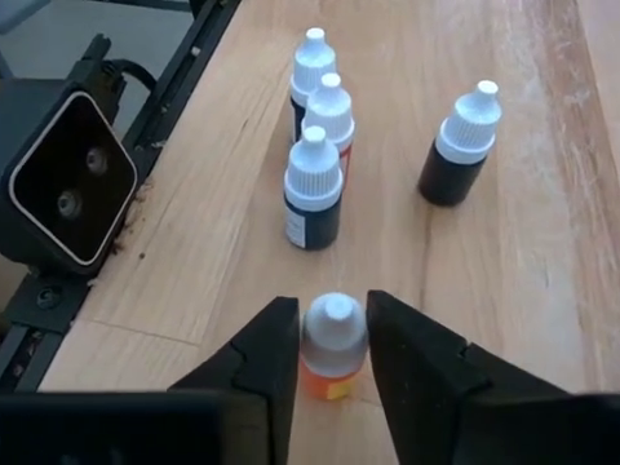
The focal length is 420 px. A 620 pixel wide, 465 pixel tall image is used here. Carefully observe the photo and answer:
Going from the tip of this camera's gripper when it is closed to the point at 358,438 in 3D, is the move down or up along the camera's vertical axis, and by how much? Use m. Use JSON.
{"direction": "down", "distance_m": 0.039}

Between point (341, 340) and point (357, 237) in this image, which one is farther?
point (357, 237)

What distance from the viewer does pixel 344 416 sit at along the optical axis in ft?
0.399

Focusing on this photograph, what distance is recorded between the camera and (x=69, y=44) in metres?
1.595

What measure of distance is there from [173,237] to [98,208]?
0.028 m

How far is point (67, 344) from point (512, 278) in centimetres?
14.9

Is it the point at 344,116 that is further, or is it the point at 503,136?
the point at 503,136

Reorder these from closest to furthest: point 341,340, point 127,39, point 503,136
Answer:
point 341,340
point 503,136
point 127,39

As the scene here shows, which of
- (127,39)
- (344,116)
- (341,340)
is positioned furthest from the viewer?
(127,39)

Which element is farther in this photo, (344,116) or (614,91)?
(614,91)

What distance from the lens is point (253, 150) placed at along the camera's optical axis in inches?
6.96

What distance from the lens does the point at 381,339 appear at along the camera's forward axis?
0.305 ft

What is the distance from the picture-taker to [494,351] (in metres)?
0.132

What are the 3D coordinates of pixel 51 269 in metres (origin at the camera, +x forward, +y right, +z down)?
(0.132, -0.084, 0.012)

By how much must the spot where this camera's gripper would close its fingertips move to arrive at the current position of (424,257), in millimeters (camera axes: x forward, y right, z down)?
(41, 34, -10)

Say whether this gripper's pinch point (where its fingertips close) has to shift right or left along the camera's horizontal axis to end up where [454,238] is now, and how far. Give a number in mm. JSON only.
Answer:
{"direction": "right", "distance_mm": 46}

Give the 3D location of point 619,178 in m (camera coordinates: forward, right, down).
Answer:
(0.170, 0.122, -0.021)

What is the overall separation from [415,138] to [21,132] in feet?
0.467

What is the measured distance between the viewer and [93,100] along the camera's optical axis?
0.128m

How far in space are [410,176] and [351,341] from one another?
0.091 m

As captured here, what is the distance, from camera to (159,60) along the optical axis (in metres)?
1.546

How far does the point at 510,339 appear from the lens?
0.135 m

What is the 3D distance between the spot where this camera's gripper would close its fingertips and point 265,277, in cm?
4.2

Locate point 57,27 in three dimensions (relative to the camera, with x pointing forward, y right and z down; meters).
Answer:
(1.653, -1.024, -0.830)

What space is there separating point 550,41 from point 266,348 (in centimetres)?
22.8

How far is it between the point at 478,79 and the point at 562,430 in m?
0.194

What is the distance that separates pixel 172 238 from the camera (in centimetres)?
15.3
